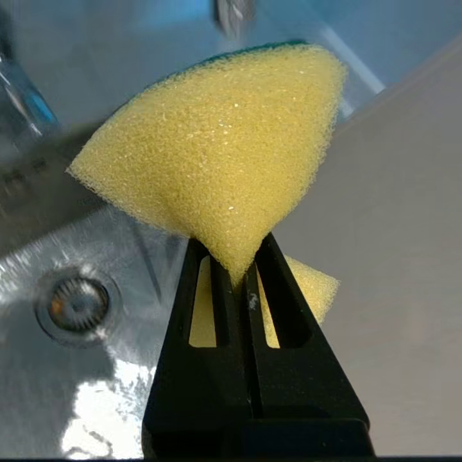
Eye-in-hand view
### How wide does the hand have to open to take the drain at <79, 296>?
approx. 106 mm

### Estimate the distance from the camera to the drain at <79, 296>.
approx. 544 mm

